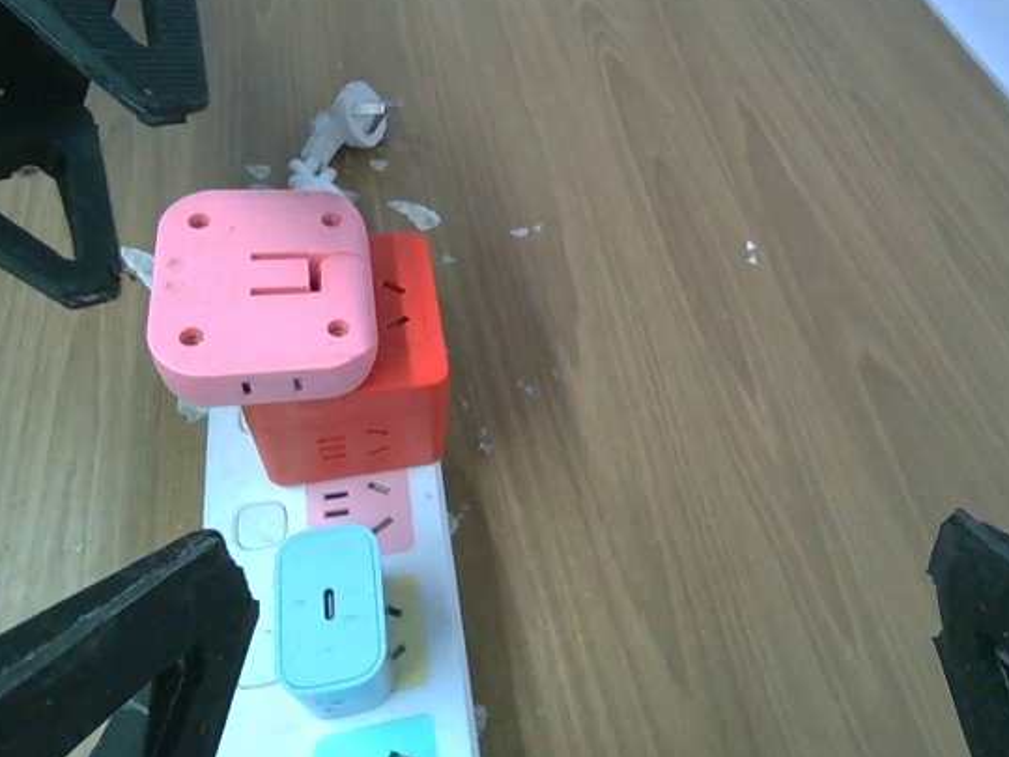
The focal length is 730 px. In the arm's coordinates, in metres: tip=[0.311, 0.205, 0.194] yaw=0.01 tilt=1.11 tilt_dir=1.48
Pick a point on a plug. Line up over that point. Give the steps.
Plug: pixel (262, 314)
Where the gripper would land: (485, 742)
Offset right in the image ≈ -0.074 m
Offset up in the image ≈ 0.087 m
Image right, in the arm's axes = (cos(yaw), sin(yaw)) = (cos(0.01), sin(0.01)) = (1.000, 0.010)
Image up, in the arm's axes = (-sin(yaw), cos(yaw)) = (-0.010, 1.000)
Move = offset right * image right + offset up * image up = -0.074 * (1.000, 0.010) + 0.087 * (-0.010, 1.000) = (-0.075, 0.086) m
Goal = tip + move = (0.311, 0.205) + (-0.075, 0.086) = (0.236, 0.291) m
Distance to move = sqrt((-0.075)^2 + 0.086^2) = 0.114 m
Lined up before the move (within 0.02 m)? 0.114 >= 0.02, so no
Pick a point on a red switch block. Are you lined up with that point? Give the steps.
Red switch block: pixel (387, 427)
Where the gripper would land: (485, 742)
Offset right in the image ≈ -0.041 m
Offset up in the image ≈ 0.079 m
Image right, in the arm's axes = (cos(yaw), sin(yaw)) = (cos(0.01), sin(0.01)) = (1.000, 0.010)
Image up, in the arm's axes = (-sin(yaw), cos(yaw)) = (-0.010, 1.000)
Move = offset right * image right + offset up * image up = -0.041 * (1.000, 0.010) + 0.079 * (-0.010, 1.000) = (-0.042, 0.079) m
Goal = tip + move = (0.311, 0.205) + (-0.042, 0.079) = (0.269, 0.284) m
Distance to move = sqrt((-0.042)^2 + 0.079^2) = 0.089 m
Lined up (within 0.02 m)? 0.089 >= 0.02, so no
